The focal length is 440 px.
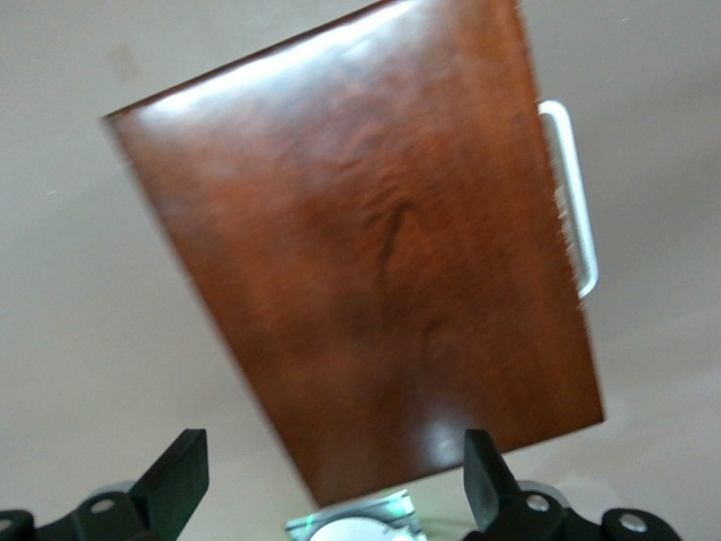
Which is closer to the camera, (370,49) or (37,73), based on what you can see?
(370,49)

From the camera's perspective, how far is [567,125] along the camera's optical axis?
1.542 ft

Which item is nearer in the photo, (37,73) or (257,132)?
(257,132)

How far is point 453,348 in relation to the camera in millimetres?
323

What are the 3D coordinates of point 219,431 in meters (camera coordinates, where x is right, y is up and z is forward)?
(-0.199, -0.213, 0.596)

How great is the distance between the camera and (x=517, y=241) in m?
0.296

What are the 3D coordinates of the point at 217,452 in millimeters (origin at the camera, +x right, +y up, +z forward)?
(-205, -248, 608)

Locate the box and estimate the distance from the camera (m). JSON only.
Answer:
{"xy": [372, 259], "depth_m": 0.297}

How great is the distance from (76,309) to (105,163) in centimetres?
18.6

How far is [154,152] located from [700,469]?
0.816m

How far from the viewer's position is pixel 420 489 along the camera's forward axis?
25.40 inches

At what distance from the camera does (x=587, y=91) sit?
459 millimetres

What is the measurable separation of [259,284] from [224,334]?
4.7 cm

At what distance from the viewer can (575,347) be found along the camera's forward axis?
32.5 centimetres

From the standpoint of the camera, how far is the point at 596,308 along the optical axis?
54.9 centimetres

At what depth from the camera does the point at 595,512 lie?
2.193 ft

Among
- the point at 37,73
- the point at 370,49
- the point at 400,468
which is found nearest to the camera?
the point at 370,49

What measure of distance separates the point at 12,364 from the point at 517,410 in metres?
0.606
